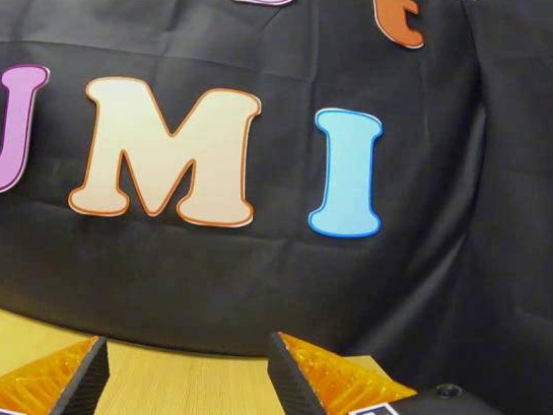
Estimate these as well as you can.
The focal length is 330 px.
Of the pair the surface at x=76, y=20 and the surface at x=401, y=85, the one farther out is the surface at x=401, y=85.
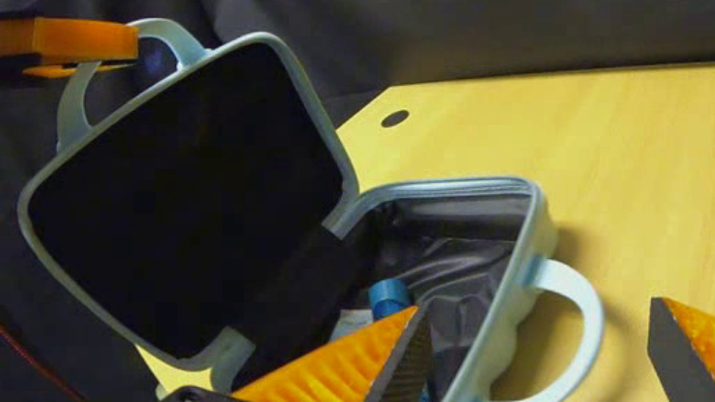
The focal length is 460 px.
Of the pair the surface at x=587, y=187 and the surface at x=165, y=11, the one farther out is the surface at x=165, y=11.
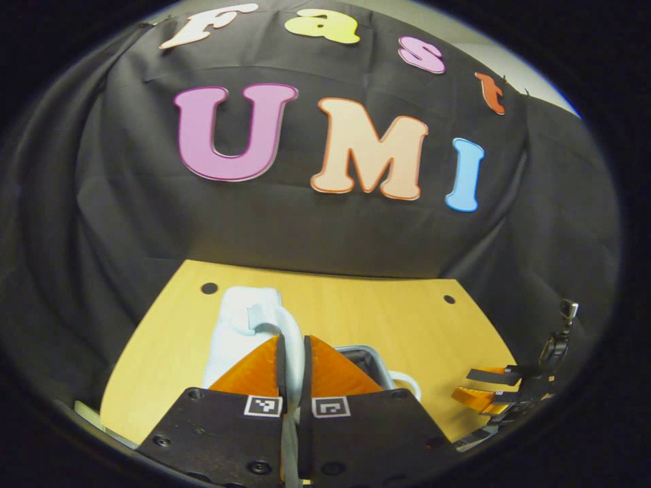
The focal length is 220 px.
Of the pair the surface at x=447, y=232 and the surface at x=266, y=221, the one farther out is the surface at x=447, y=232.
